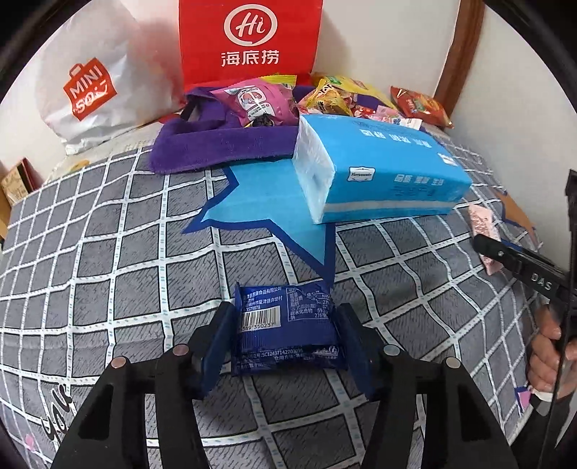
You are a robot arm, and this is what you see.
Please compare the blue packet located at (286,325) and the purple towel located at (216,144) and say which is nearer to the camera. The blue packet, by the look of it.
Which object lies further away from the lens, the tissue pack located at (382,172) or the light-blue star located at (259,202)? The light-blue star, I'd say.
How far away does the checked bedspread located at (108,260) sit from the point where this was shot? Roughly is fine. Roughly 5 inches.
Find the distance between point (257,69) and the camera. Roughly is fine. Somewhere near 11 inches.
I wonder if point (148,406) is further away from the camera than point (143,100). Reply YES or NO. NO
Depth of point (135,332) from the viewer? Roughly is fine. Looks like 4 inches.
